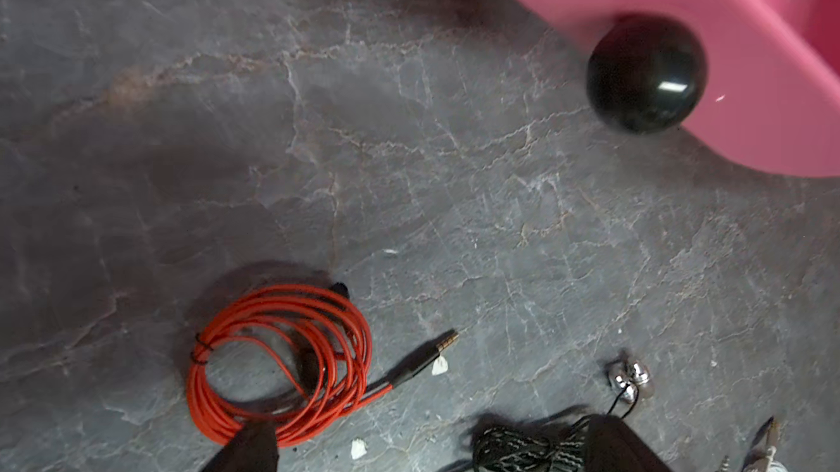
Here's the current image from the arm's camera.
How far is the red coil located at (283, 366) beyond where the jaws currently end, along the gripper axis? approx. 61 millimeters
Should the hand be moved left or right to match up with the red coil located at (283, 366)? left
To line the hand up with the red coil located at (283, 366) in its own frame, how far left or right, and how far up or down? left 59 millimeters, down 45 millimeters
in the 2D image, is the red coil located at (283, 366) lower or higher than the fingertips higher
